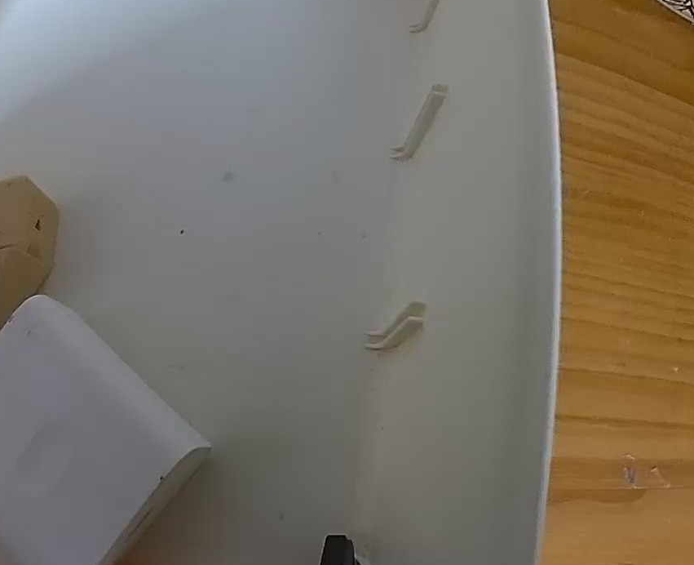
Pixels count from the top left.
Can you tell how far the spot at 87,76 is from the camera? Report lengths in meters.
The spot at 87,76 sits about 0.176 meters away.
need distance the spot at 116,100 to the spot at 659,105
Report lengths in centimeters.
Somewhere around 23.9 centimeters.
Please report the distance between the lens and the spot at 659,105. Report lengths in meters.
Approximately 0.206 meters.
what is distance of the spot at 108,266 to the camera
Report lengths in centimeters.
It's about 15.0 centimeters away.
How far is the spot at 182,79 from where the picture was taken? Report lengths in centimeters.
About 17.5 centimeters.
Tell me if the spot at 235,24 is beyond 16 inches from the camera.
no
